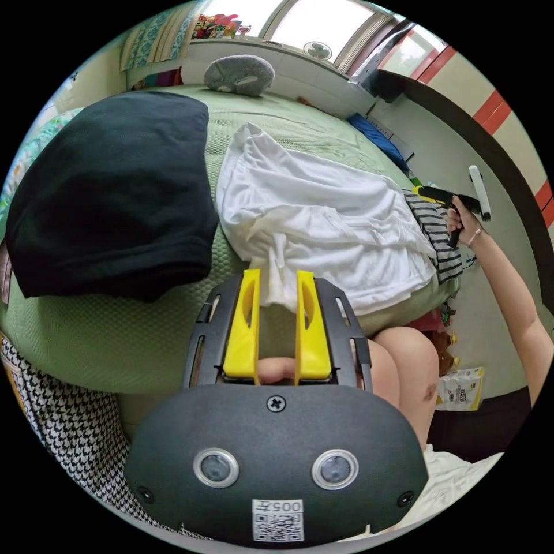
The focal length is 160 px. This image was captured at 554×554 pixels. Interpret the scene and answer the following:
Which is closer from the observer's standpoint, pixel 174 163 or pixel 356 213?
pixel 174 163

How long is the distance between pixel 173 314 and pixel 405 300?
0.389 m

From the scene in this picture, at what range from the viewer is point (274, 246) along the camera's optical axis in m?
0.180

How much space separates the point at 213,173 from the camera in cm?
21.2

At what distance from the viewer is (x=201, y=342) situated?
0.072m

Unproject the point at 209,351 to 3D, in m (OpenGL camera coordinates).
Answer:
(-0.033, -0.032, -0.067)

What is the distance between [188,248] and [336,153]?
0.544 meters

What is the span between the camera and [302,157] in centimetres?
29.0

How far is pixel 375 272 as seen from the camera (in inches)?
9.47

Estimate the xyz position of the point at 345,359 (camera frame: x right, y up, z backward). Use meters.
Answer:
(0.031, -0.036, -0.067)

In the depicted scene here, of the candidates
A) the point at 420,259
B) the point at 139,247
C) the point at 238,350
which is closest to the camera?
the point at 238,350

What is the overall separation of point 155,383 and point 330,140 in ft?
2.543

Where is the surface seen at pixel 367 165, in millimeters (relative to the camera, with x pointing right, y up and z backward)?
(334, 438, -461)

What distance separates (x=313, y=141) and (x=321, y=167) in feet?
0.645

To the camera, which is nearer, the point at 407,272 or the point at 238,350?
the point at 238,350

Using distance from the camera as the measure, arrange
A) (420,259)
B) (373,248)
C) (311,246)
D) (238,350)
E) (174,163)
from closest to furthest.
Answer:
(238,350), (174,163), (311,246), (373,248), (420,259)

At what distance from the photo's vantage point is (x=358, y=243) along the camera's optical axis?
242 mm

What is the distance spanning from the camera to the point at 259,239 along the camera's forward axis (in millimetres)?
179

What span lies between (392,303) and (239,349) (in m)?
0.278

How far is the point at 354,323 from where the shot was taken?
82 mm

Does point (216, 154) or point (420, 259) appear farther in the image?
point (420, 259)

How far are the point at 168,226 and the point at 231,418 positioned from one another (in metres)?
0.128

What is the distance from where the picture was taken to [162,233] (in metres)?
0.101
